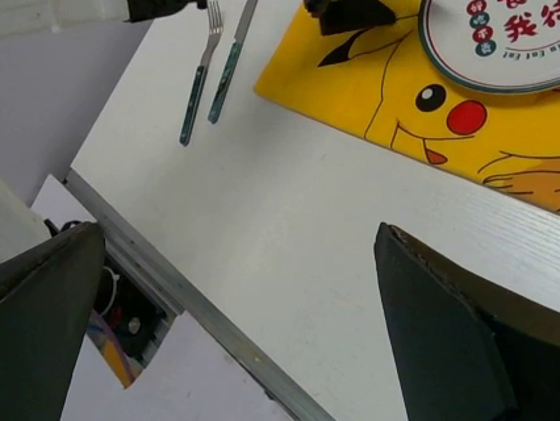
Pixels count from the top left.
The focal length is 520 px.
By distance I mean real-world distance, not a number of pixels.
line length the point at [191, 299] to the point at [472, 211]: 0.33 m
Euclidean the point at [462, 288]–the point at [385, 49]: 0.49 m
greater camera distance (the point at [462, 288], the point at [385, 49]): The point at [385, 49]
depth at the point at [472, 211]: 0.45 m
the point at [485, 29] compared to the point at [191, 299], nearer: The point at [485, 29]
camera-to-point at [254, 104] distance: 0.64 m
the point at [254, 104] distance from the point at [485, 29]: 0.28 m
